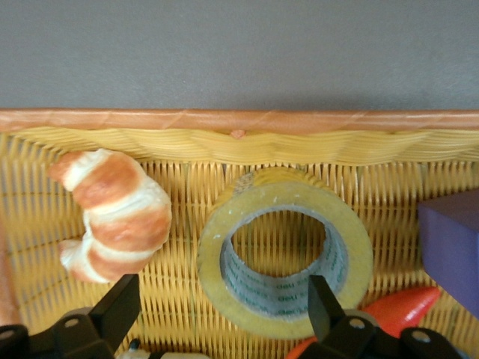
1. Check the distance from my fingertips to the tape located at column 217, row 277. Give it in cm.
2.8 centimeters
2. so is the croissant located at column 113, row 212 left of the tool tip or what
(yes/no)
yes
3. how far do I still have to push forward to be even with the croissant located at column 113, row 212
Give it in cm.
2.1 centimeters
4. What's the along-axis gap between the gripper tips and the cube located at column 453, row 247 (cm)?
2.2 centimeters
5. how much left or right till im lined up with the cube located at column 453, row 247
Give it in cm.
14.6 centimeters right
